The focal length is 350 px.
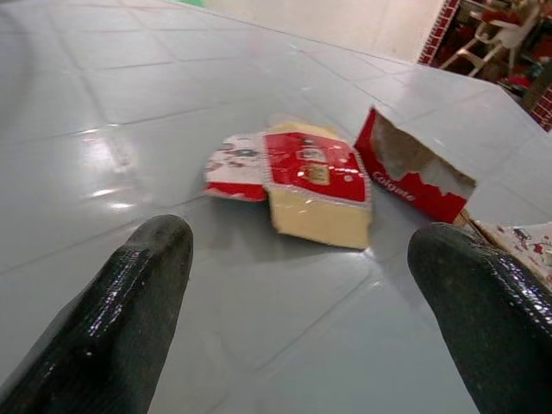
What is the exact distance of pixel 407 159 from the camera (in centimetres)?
25.7

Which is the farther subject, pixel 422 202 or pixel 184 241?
pixel 422 202

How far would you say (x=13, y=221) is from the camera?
0.590 feet

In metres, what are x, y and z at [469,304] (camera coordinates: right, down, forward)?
(0.041, 0.021, 0.075)

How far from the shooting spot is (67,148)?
0.236m

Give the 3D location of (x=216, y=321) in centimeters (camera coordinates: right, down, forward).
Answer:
(-2.8, 5.4, 16.1)

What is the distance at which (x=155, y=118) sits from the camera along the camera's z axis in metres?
0.291

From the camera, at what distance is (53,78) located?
1.010ft

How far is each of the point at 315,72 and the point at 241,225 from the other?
33.7 centimetres

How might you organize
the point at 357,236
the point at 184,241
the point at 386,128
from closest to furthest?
the point at 184,241 < the point at 357,236 < the point at 386,128

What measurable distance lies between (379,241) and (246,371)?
0.125m

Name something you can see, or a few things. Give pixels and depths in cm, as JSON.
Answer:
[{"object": "torn box", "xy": [415, 172], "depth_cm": 25.4}, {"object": "flat box", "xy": [307, 176], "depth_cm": 23.9}]

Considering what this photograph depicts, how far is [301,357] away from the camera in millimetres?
157

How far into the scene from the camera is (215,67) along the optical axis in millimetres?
413

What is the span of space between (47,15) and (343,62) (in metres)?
0.403

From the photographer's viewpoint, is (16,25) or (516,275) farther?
(16,25)

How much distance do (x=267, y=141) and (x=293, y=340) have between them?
160 mm

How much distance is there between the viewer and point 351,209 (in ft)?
0.757
